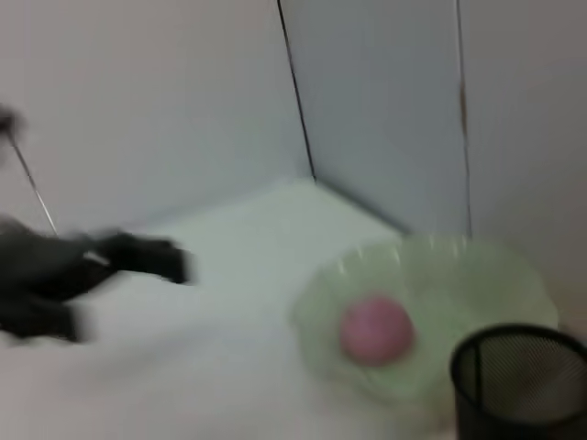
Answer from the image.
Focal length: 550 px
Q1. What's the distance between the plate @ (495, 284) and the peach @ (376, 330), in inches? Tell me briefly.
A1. Around 4.8 in, point to point.

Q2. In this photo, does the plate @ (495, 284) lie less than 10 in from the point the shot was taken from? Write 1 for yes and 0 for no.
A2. 0

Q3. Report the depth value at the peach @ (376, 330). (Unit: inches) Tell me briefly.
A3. About 18.6 in from the camera.

